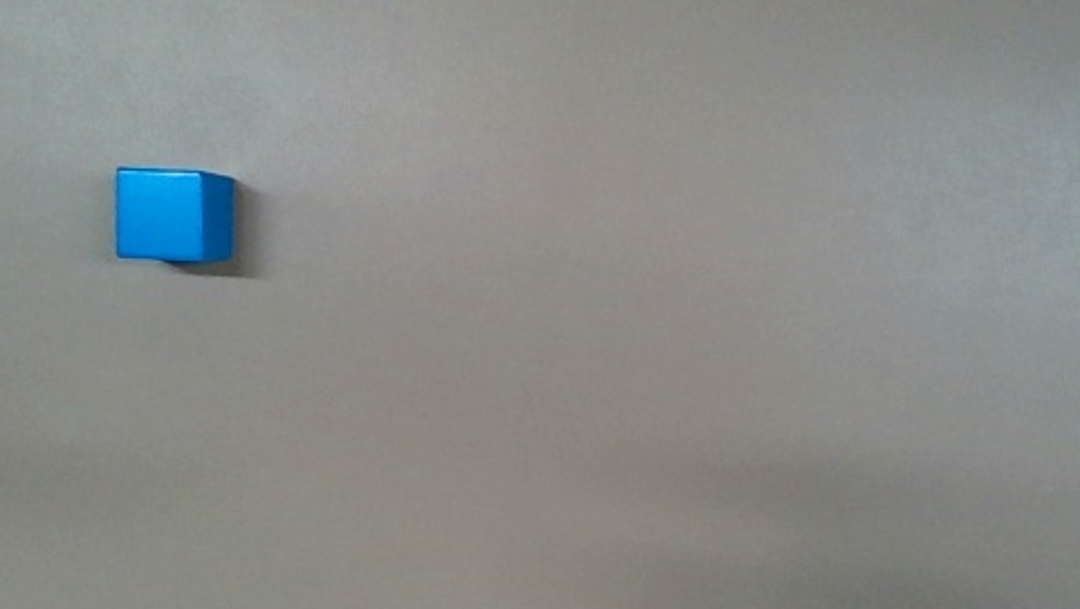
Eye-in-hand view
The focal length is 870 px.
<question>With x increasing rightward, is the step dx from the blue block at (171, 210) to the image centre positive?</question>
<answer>Yes.</answer>
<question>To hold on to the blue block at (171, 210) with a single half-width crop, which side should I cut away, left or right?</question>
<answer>Right.</answer>
